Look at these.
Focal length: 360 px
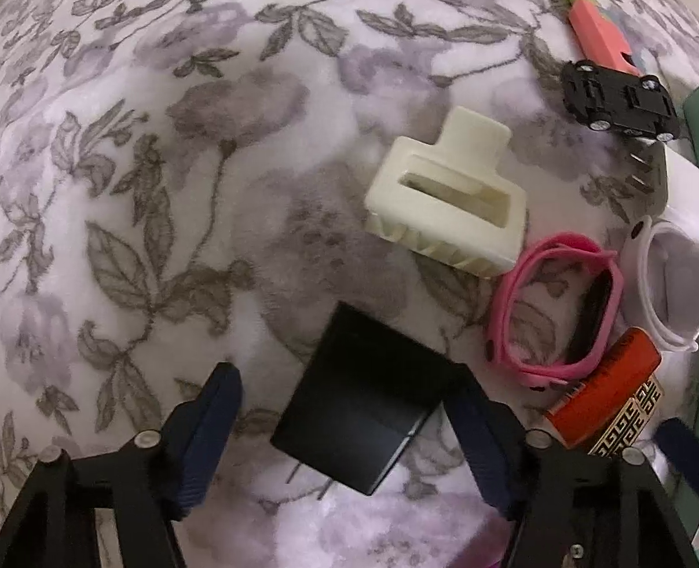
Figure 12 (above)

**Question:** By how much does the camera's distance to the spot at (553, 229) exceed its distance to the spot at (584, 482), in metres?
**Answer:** 0.070 m

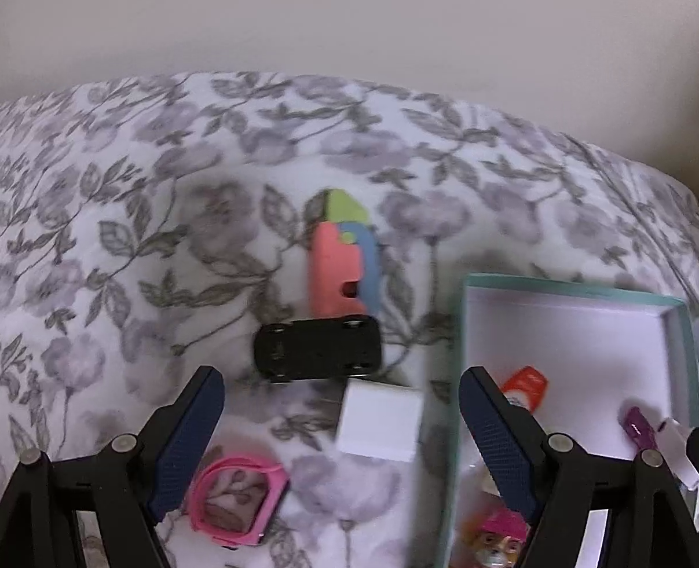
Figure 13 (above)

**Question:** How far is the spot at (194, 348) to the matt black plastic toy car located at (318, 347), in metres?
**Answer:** 0.086 m

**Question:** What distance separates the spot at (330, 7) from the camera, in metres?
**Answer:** 0.275 m

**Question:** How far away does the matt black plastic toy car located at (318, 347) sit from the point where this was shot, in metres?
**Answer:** 0.194 m

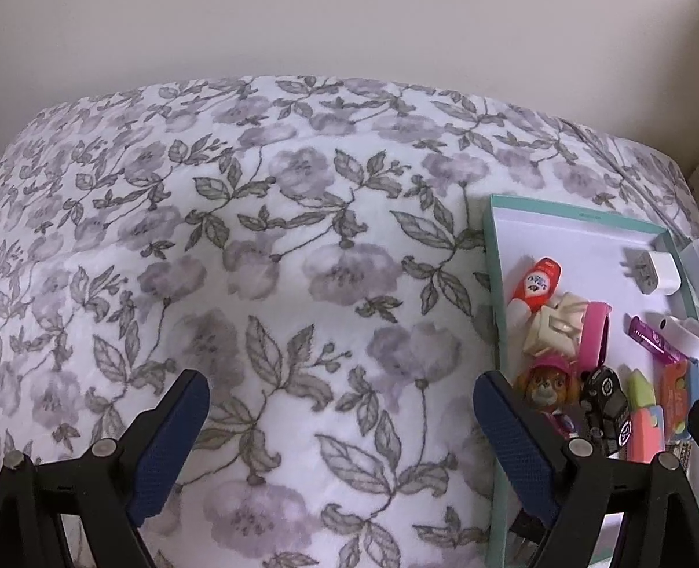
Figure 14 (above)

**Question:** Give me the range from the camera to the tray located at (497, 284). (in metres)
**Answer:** 0.248 m

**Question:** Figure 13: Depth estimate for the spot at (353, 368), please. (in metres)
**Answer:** 0.189 m

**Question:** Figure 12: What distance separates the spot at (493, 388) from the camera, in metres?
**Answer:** 0.124 m

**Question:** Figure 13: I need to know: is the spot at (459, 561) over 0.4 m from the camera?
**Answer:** no

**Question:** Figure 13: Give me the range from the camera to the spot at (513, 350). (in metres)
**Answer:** 0.219 m

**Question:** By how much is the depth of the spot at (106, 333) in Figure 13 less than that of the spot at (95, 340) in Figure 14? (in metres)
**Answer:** 0.041 m

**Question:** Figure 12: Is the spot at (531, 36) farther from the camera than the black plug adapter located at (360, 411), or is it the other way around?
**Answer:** the spot at (531, 36)

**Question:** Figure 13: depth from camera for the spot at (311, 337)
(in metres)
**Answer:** 0.198 m

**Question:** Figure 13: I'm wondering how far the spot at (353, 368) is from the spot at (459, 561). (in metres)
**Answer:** 0.140 m

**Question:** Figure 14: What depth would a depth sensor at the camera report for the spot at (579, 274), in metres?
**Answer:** 0.274 m

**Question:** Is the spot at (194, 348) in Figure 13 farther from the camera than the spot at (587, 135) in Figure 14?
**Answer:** no

